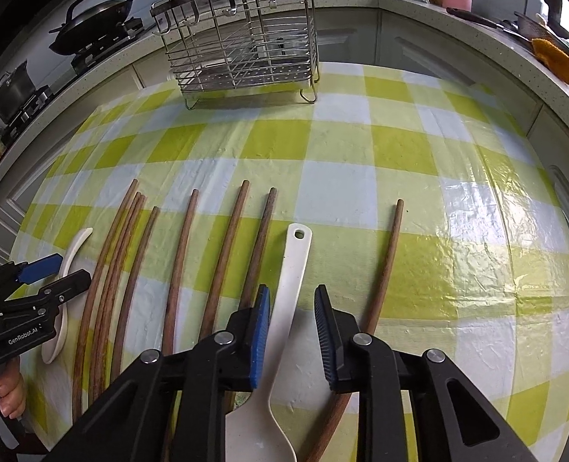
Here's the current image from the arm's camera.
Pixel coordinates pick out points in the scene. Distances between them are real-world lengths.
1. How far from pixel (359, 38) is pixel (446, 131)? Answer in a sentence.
Measured point to point, pixel (446, 131) and pixel (359, 38) are 46.8 cm apart.
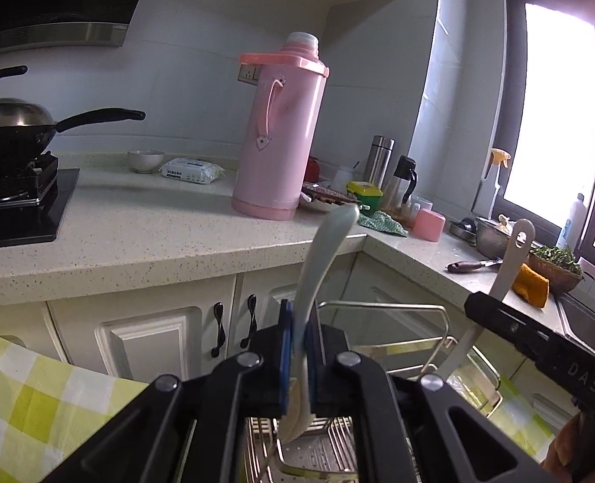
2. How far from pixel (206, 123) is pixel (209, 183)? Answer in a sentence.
Measured point to point, pixel (209, 183) and pixel (206, 123) are 30.3 cm apart.
